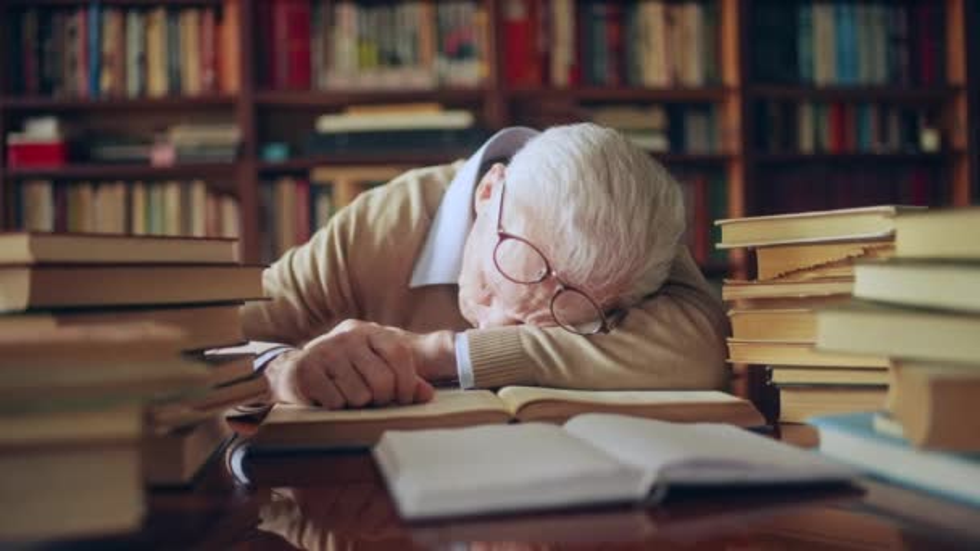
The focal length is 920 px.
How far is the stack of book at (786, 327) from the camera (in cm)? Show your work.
Opposite edges: (807, 211), (805, 421)
Real size ≈ 21.1 cm
Apparent size = √((807 − 805)² + (421 − 211)²) = 210 px
Distance = focal length × real size / apparent size = 920 × 21.1 / 210 = 92.4 cm
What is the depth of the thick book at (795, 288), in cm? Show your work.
Opposite edges: (721, 291), (853, 287)
Real size ≈ 13.1 cm
Apparent size = √((853 − 721)² + (291 − 287)²) = 132 px
Distance = focal length × real size / apparent size = 920 × 13.1 / 132 = 91.3 cm
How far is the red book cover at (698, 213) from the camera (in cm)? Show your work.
Opposite edges: (694, 173), (702, 264)
Real size ≈ 31.4 cm
Apparent size = √((702 − 694)² + (264 − 173)²) = 91 px
Distance = focal length × real size / apparent size = 920 × 31.4 / 91 = 317.5 cm
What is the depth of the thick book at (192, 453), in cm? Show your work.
Opposite edges: (143, 470), (232, 436)
Real size ≈ 6.0 cm
Apparent size = √((232 − 143)² + (470 − 436)²) = 95 px
Distance = focal length × real size / apparent size = 920 × 6.0 / 95 = 58.1 cm
